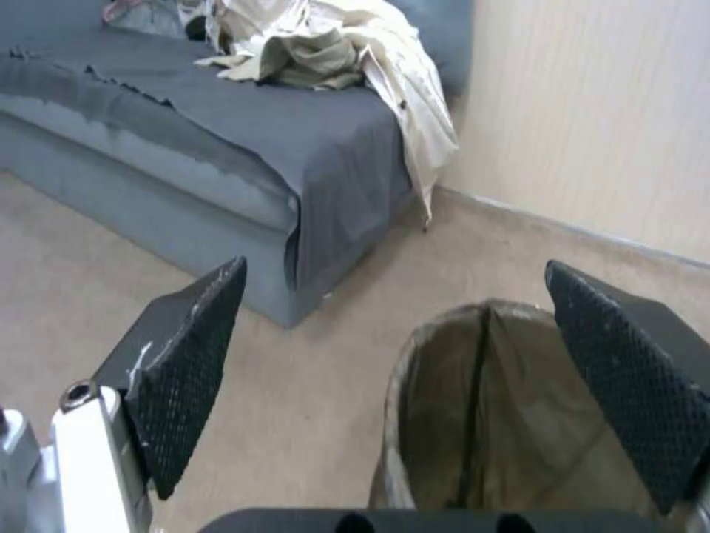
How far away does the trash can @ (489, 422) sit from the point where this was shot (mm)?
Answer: 387 mm
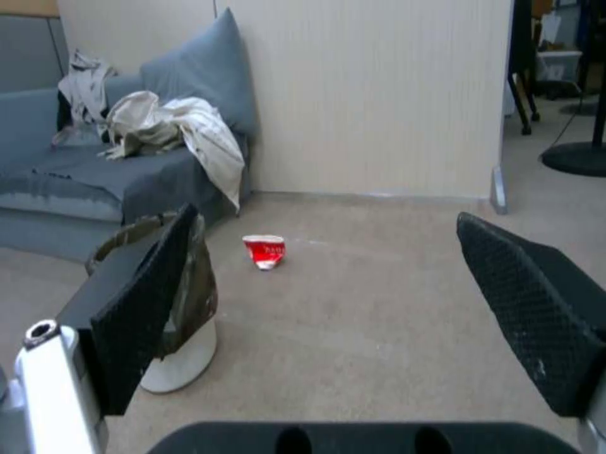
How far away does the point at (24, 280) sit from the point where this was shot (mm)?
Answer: 1213 mm
